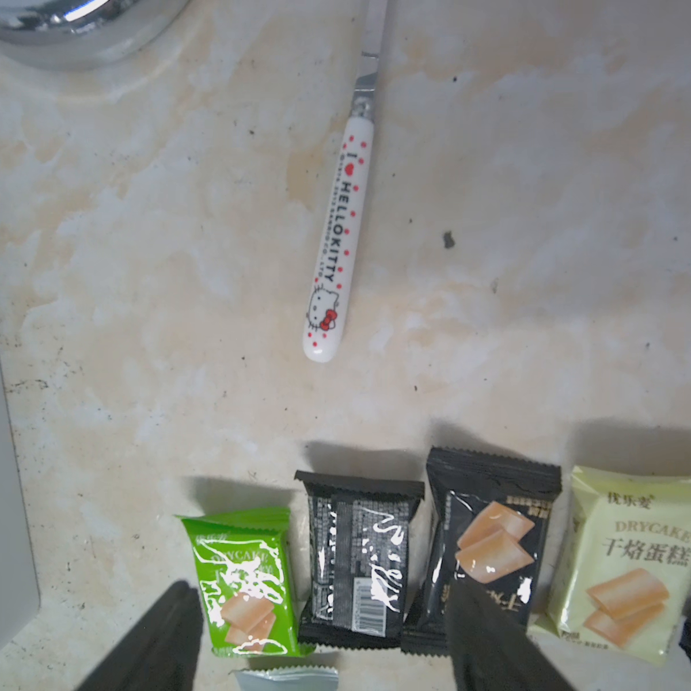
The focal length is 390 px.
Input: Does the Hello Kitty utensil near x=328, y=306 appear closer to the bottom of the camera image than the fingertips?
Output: No.
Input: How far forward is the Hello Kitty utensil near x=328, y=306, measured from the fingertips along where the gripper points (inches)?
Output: About 3.0 in, forward only.
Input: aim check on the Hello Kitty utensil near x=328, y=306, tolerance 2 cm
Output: no
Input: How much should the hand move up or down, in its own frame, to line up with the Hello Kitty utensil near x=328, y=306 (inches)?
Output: Move 1.5 in up.
